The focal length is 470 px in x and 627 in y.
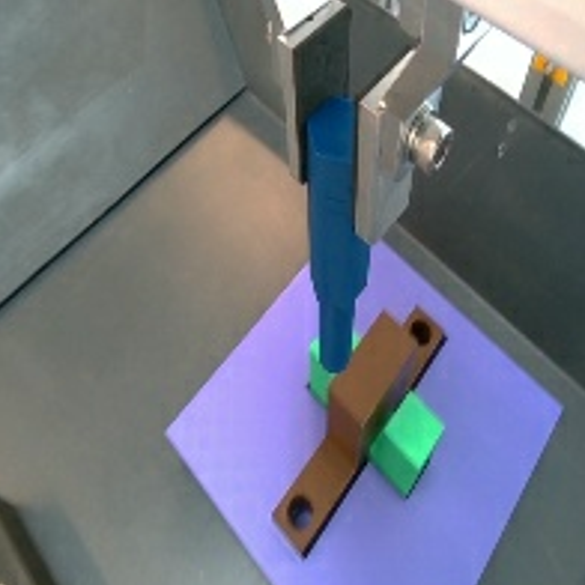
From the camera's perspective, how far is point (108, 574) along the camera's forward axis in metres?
0.390

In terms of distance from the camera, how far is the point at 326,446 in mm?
357

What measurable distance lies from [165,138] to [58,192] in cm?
12.7

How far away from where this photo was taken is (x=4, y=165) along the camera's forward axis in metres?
0.492

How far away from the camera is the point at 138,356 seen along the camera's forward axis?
0.468 metres

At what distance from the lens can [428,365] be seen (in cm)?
39.6

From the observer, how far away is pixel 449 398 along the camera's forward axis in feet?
1.238

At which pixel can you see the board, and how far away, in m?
(261,428), 0.376 m

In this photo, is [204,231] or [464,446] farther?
[204,231]

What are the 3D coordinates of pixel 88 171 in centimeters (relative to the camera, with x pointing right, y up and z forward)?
(-22.7, 10.1, 52.8)

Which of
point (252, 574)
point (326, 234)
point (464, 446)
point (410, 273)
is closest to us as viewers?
point (326, 234)

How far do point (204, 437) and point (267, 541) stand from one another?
0.079 metres

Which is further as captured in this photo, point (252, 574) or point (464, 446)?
point (252, 574)

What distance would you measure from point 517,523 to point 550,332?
139 millimetres

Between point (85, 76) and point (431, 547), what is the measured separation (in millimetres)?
497

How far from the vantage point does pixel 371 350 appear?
1.020 ft

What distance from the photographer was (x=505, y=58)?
1.709 feet

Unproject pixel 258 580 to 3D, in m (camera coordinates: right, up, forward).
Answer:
(-0.027, -0.176, 0.382)
